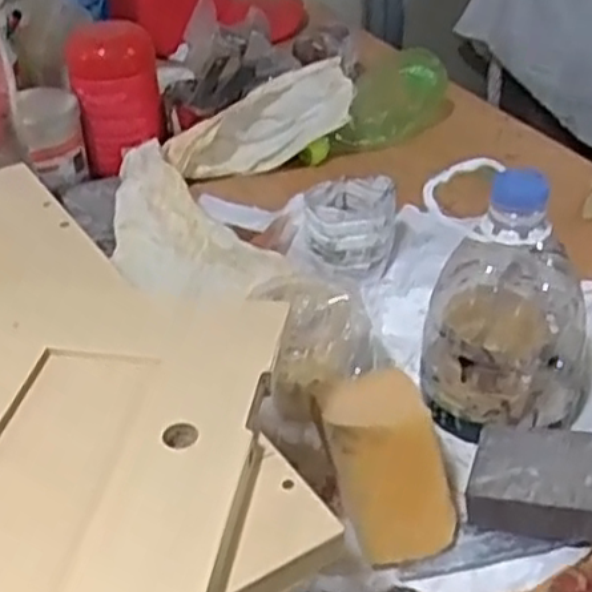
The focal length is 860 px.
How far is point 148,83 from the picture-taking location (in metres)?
0.833

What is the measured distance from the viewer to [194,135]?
82.6 cm

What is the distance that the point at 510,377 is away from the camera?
51.7 centimetres

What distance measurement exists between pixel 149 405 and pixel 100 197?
448mm

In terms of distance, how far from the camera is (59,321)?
0.420 metres

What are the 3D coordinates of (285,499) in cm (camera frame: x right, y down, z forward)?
(-0.4, 8.2, 34.8)

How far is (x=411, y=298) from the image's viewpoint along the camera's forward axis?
2.208 feet

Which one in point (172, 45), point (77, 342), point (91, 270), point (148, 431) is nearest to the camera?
point (148, 431)

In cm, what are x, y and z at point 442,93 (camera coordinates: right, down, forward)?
(16.4, -22.7, 96.6)

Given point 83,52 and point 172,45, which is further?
point 172,45

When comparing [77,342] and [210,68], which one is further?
[210,68]

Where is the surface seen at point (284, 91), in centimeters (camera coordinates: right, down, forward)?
(-1.2, -20.1, 84.1)

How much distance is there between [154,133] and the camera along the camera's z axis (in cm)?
82.9

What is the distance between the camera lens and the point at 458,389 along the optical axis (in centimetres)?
53.9

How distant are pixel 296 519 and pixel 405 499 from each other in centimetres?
13.5

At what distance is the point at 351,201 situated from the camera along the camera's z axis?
0.713 m

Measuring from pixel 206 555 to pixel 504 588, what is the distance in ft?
0.731

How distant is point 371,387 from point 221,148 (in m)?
0.422

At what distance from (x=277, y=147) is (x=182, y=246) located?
183 mm

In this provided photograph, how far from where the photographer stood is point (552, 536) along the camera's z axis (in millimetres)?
479

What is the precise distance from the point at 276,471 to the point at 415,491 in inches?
5.00

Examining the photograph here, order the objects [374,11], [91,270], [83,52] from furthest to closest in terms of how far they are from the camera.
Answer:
[374,11]
[83,52]
[91,270]

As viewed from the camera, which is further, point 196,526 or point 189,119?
point 189,119
